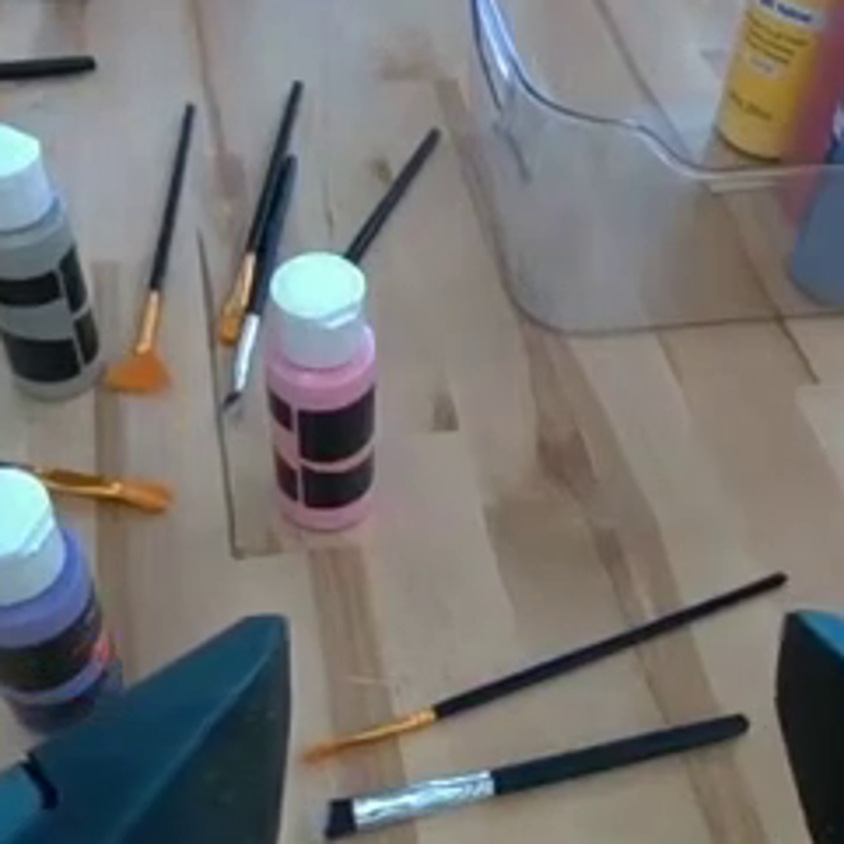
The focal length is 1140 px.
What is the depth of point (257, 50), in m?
0.563
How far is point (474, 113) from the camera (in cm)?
54.1
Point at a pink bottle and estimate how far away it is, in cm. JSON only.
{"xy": [320, 383], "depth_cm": 33.2}
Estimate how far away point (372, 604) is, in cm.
37.3
